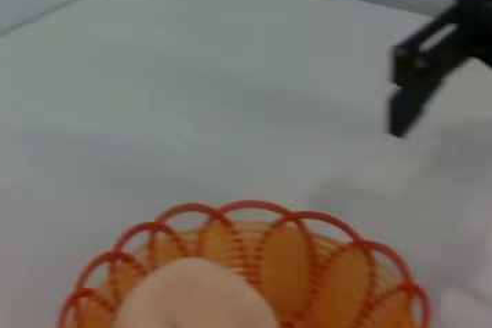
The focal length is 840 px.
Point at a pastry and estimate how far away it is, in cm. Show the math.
Pixel: (193, 321)
Edge pixels: (116, 316), (274, 316)
Apparent span = 274 − 116 = 158 px
Physical span ≈ 6.1 cm
Depth = focal length × physical span / apparent span = 840 × 6.1 / 158 = 32.4 cm
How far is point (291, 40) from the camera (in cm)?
77.8
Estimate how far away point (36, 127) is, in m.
0.57
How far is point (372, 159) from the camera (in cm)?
57.8
